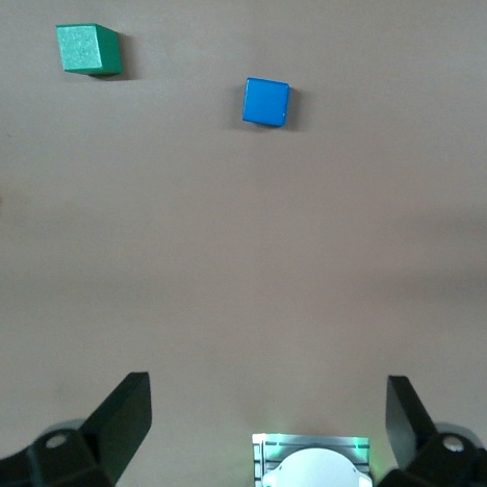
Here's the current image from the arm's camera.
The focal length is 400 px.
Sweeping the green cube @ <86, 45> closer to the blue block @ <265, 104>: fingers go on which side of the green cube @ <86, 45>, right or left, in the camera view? Left.
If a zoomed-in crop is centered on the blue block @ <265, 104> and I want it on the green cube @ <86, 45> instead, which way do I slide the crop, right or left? Left.
